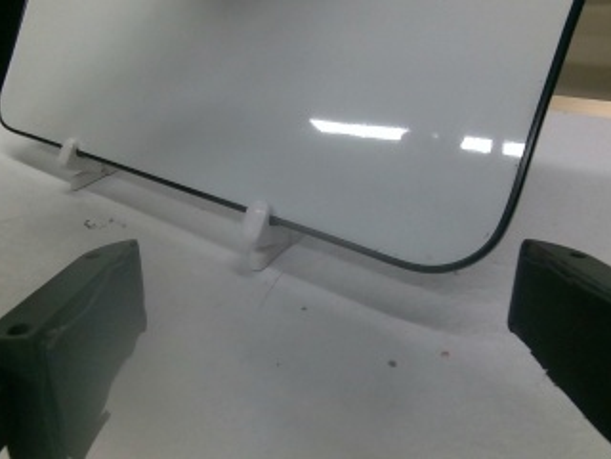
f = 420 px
depth at the point at (182,41) ... 9.6 inches.
the point at (41,77) depth ... 12.3 inches.
farthest of the point at (392,341) and the point at (12,293) ... The point at (12,293).
the point at (304,186) distance to camera ... 7.7 inches.
estimated depth of the point at (258,320) ... 7.4 inches.
the point at (329,350) camera distance ... 6.8 inches.
estimated 3D distance, the point at (329,350) to the point at (304,186) ... 3.0 inches.
the point at (182,41) to the point at (392,341) straight line ... 8.0 inches.
